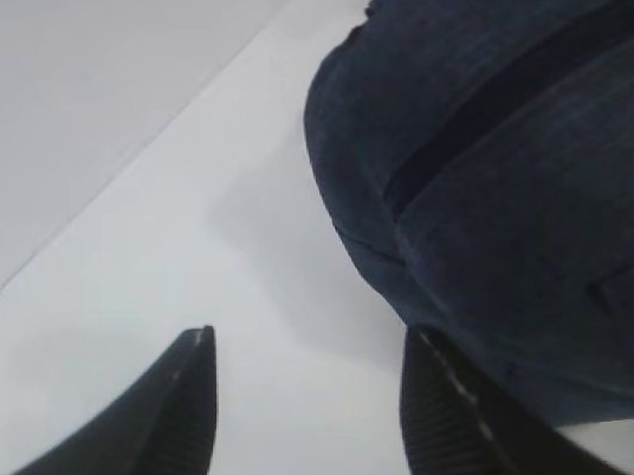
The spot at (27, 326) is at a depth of 0.476 m.
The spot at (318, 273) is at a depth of 0.392 m.
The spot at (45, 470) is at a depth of 0.070 m.
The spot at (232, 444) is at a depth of 0.360 m.
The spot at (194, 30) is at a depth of 0.478 m.
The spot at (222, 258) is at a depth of 0.431 m.
